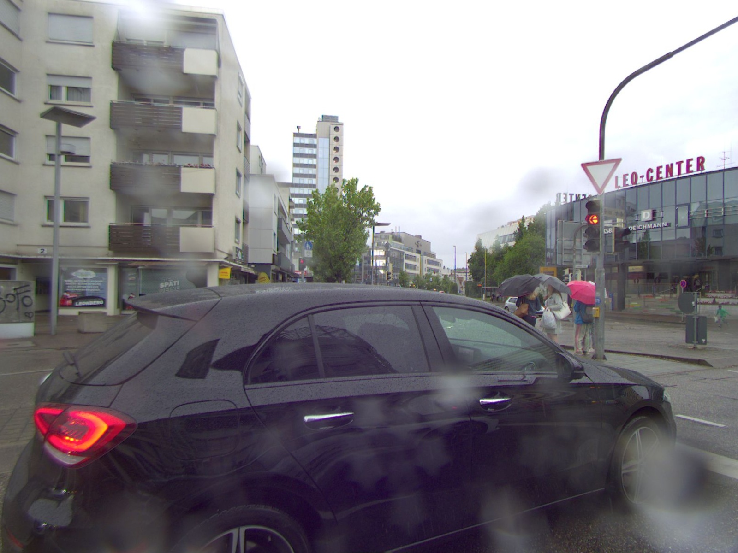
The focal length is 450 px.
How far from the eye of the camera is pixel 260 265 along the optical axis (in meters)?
32.4

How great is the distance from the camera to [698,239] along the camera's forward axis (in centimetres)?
3585

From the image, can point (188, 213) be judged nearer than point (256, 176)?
Yes

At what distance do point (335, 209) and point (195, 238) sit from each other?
11.4m

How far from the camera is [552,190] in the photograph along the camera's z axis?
10.2 meters

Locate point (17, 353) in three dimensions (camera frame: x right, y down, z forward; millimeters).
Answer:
(-9521, 1995, 12476)

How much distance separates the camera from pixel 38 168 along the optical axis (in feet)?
70.2

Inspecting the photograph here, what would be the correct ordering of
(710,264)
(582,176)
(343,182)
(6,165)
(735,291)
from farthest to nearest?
(710,264), (735,291), (343,182), (6,165), (582,176)

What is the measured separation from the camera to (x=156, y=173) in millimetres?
22199

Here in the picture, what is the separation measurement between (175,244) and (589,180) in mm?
18419

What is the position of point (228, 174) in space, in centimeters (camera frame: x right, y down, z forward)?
(-777, -542, 2524)

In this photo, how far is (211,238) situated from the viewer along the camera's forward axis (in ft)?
72.7

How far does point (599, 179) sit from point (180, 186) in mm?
18515

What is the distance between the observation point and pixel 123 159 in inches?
907

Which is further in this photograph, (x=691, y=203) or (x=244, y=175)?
(x=691, y=203)

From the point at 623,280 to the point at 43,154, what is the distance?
5312cm

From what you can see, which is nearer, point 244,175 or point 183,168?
point 183,168

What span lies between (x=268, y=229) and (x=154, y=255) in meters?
11.4

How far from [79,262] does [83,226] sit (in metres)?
1.65

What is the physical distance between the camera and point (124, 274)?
22.4 meters

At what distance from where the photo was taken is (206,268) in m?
22.3

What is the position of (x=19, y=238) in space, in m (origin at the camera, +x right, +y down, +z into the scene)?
(-16.15, -1.69, 21.30)

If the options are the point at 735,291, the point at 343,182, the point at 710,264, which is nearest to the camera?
the point at 343,182
